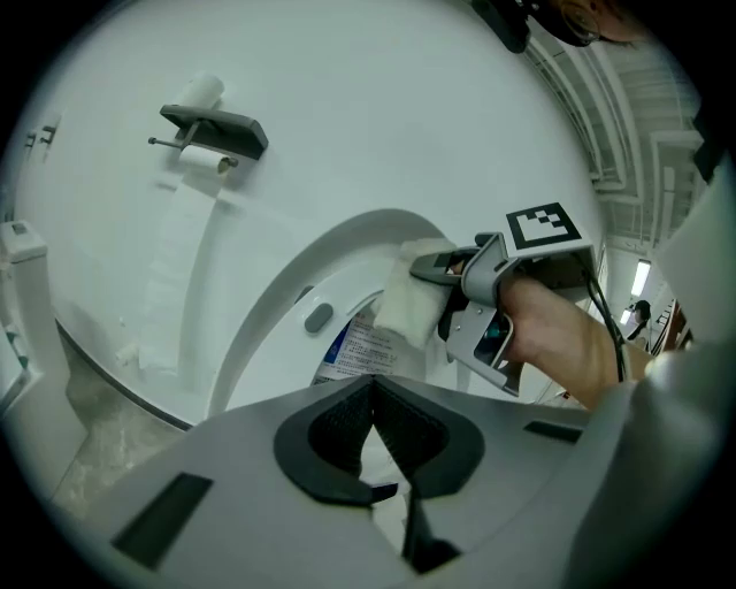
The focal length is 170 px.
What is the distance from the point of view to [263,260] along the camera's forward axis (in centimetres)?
34.3

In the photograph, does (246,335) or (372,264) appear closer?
(246,335)

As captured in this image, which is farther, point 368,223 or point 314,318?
point 368,223

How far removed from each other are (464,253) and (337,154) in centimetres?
35.4

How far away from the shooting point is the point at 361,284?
0.722 ft

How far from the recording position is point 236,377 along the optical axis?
0.146m

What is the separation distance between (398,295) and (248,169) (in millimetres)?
408

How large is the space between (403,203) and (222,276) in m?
0.456

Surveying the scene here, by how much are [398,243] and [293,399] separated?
0.831 ft

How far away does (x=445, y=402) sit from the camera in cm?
7.0

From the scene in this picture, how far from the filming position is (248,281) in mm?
345

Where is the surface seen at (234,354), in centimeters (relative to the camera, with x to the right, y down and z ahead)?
(-13.6, 6.1, 14.3)

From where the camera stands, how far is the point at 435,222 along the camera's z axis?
41.1 cm

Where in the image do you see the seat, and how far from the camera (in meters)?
[274,354], 0.165 meters

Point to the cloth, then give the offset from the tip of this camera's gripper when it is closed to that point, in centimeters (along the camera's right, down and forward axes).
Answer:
[408, 303], offset (4.0, -4.2, 9.7)

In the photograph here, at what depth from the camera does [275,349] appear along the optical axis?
0.544 ft

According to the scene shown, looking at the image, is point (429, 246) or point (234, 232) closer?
point (429, 246)

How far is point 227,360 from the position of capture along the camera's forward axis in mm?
136

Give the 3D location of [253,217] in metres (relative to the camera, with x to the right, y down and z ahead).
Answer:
(-0.248, -0.163, 0.314)
